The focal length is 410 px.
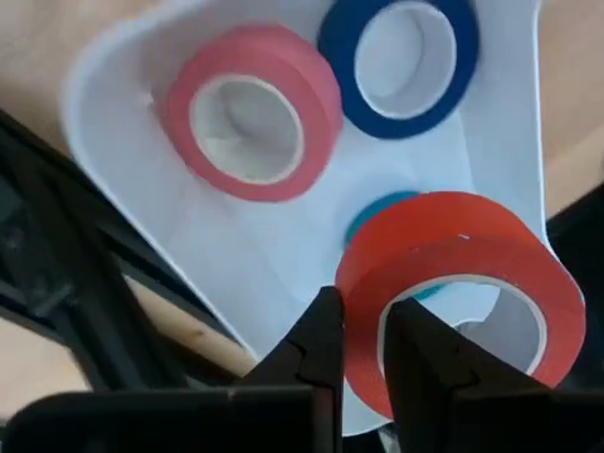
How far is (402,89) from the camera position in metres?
0.190

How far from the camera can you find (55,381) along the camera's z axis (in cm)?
25.0

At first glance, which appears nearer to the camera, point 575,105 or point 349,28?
point 349,28

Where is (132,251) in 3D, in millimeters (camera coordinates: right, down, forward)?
(-83, 12, 203)

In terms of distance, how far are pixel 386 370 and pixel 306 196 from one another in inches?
5.09

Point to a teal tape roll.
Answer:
(370,212)

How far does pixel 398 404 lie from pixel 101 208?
15.5 cm

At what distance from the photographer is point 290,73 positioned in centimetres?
13.9

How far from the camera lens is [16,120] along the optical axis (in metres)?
0.167

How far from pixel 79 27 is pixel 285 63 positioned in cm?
8.0

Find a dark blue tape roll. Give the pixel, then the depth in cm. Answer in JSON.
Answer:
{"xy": [400, 62], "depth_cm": 18.4}

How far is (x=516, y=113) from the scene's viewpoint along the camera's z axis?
0.170m

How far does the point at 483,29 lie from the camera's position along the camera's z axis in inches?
6.37

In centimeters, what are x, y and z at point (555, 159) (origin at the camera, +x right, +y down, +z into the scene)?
(15.2, -4.0, 23.5)

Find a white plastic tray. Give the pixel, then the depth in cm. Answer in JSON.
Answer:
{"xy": [501, 139], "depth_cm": 18.6}

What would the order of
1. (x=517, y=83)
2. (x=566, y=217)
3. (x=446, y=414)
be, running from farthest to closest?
(x=566, y=217), (x=517, y=83), (x=446, y=414)

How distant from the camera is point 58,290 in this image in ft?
0.443

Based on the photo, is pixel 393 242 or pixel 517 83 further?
pixel 517 83

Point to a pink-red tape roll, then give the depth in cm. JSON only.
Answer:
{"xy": [251, 112], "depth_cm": 17.6}

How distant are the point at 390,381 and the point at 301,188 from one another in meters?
0.095

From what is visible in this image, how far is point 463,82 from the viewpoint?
169 mm
